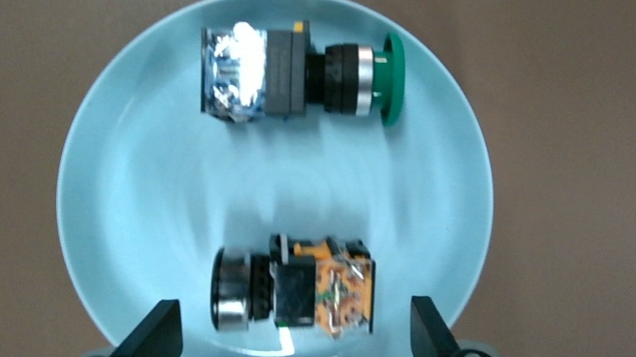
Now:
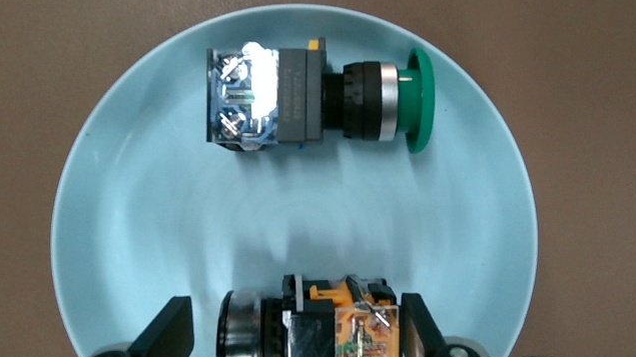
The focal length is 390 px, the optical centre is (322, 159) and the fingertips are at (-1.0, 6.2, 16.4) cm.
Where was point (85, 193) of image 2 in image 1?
[88, 159]
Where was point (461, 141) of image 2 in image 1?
[429, 118]
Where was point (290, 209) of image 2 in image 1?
[276, 176]
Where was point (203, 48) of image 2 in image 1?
[198, 26]
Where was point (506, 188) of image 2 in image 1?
[468, 161]
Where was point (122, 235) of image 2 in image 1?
[122, 197]
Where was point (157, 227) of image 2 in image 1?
[155, 190]
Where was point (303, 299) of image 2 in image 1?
[288, 254]
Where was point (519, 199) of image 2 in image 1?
[479, 172]
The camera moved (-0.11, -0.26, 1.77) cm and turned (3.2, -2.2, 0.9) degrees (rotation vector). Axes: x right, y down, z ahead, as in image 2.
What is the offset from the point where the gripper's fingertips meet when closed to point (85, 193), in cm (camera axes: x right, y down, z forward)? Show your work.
Same point in image 1: (88, 159)
Lens distortion: small
Without the rotation = (88, 159) rotated by (-3.2, 2.2, -0.9) degrees = (108, 184)
Parallax in x = 108 - 85 = 23 px
Pixels from centre = 108 - 322 = -214 px
Depth = (focal length * move right - pixels from centre * move ahead) / parallax = (390 * (-0.11) - (-214) * 1.77) / 23 = (-42.9 - (-378.78)) / 23 = 335.88 / 23 = 14.6 cm
Right of the camera = (x - centre x) * depth / focal length = (85 - 322) * 14.6 / 390 = -8.9 cm
Down from the camera = (y - centre y) * depth / focal length = (193 - 159) * 14.6 / 390 = 1.3 cm
Offset = (right, down, depth) - fingertips = (-8.9, 1.3, 14.6) - (-1.0, 6.2, 16.4) = (-7.9, -4.9, -1.8) cm
Between the fingers? no
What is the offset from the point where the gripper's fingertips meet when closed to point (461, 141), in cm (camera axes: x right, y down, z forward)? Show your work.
Same point in image 1: (429, 118)
Lens distortion: small
Without the rotation = (429, 118) rotated by (-3.2, 2.2, -0.9) degrees = (444, 138)
Parallax in x = 444 - 461 = -17 px
Pixels from centre = 444 - 322 = 122 px
Depth = (focal length * move right - pixels from centre * move ahead) / parallax = (390 * (-0.11) - 122 * 1.77) / (-17) = (-42.9 - 215.94) / (-17) = -258.84 / (-17) = 15.2 cm
Right of the camera = (x - centre x) * depth / focal length = (461 - 322) * 15.2 / 390 = 5.4 cm
Down from the camera = (y - centre y) * depth / focal length = (141 - 159) * 15.2 / 390 = -0.7 cm
Offset = (right, down, depth) - fingertips = (5.4, -0.7, 15.2) - (-1.0, 6.2, 16.4) = (6.4, -6.9, -1.2) cm
Between the fingers? no
